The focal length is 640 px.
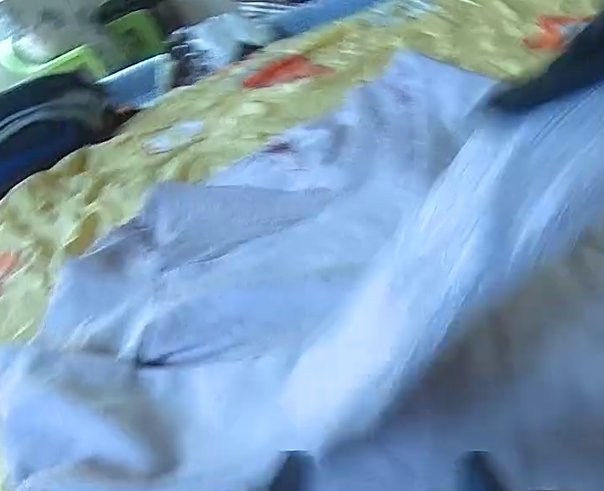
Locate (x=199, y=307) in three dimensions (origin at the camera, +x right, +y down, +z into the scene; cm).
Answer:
(-5.3, 3.1, 32.4)

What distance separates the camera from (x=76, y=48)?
1.98 metres

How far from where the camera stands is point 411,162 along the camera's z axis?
37.3 centimetres

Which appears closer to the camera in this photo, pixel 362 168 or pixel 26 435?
pixel 26 435

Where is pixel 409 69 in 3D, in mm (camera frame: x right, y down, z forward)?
(81, -138, 480)

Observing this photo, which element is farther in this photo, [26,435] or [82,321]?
[82,321]

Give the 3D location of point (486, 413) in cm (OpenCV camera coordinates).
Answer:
(6.3, 5.8, 20.9)

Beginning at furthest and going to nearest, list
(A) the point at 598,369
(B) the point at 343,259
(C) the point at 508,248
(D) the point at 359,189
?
(D) the point at 359,189 > (B) the point at 343,259 > (A) the point at 598,369 > (C) the point at 508,248

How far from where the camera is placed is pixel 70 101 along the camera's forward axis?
0.73 m

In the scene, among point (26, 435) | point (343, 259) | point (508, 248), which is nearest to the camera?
point (508, 248)

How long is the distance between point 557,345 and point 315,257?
14.6cm

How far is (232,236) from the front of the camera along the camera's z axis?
0.39m

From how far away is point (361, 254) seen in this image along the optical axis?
0.32 metres

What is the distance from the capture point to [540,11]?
562 mm

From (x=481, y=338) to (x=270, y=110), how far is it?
37.9 centimetres

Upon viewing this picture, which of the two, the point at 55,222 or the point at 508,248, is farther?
the point at 55,222

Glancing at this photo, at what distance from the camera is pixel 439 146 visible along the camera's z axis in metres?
0.38

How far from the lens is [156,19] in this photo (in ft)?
7.74

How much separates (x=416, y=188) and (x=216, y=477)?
19.4cm

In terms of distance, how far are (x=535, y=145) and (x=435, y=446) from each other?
0.11m

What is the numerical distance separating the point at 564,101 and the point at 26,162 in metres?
0.68

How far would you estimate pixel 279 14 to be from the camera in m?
0.98

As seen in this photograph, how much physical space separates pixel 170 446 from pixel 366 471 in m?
0.09
